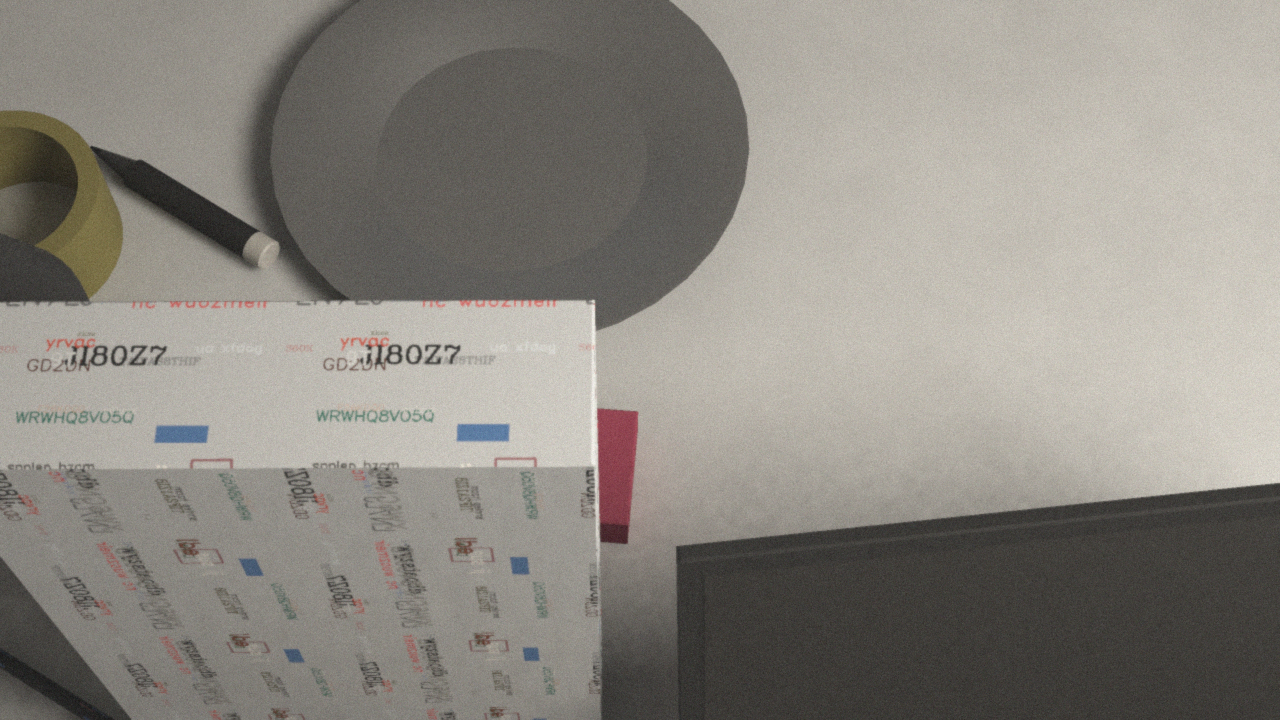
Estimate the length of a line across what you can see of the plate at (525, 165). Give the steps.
Physical size ≈ 24.0 cm
Endpoints: (271, 165), (746, 165)
Apparent size = 746 − 271 = 475 px
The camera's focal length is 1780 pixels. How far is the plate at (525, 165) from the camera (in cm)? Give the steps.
Depth = focal length × physical size / apparent size = 1780 × 24.0 / 475 = 89.9 cm
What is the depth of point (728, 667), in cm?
65.1
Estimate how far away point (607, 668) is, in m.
0.794
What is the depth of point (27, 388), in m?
0.511
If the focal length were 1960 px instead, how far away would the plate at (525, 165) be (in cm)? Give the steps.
Depth = focal length × physical size / apparent size = 1960 × 24.0 / 475 = 99.0 cm
